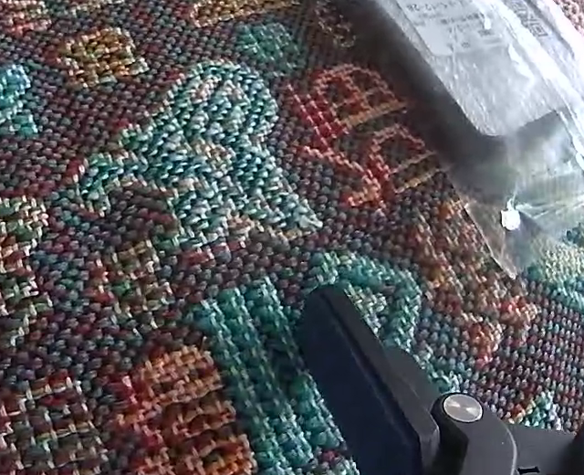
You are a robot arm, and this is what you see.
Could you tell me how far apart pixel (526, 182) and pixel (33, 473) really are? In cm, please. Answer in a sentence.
The distance from pixel (526, 182) to pixel (33, 473) is 15.3 cm.
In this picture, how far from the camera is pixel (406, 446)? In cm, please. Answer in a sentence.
The depth at pixel (406, 446) is 7.9 cm.
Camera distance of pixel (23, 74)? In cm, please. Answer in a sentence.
From the lens, pixel (23, 74) is about 13.9 cm away.
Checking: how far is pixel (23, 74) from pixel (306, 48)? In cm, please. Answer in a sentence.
The distance of pixel (23, 74) from pixel (306, 48) is about 8.7 cm.
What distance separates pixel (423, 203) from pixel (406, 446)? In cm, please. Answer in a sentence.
Going straight from pixel (423, 203) to pixel (406, 446) covers 8.5 cm.
